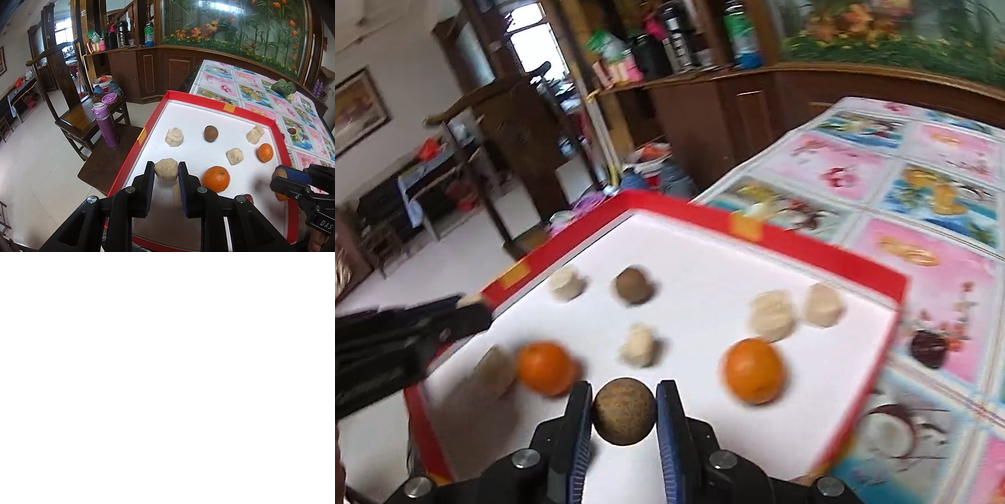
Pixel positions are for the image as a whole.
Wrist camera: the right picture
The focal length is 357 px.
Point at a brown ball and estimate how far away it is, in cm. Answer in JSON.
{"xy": [624, 409], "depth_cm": 10.7}
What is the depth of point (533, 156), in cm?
99.5
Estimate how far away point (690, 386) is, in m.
0.178
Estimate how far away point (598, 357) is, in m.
0.211
